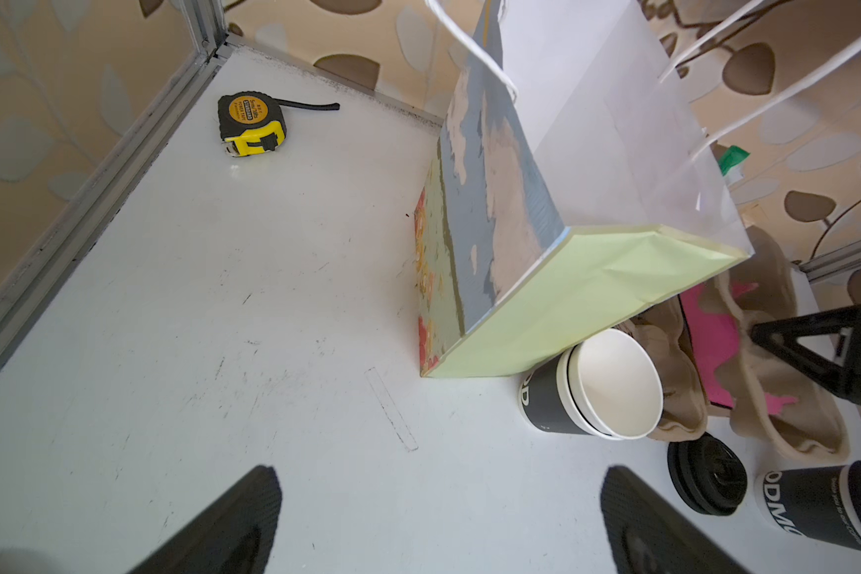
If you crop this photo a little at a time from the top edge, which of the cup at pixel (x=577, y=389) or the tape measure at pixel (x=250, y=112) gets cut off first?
the tape measure
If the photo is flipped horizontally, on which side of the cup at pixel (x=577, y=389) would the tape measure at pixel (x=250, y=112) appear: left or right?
right
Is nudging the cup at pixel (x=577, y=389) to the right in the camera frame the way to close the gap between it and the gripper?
no
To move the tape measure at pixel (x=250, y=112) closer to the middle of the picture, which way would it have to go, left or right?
right
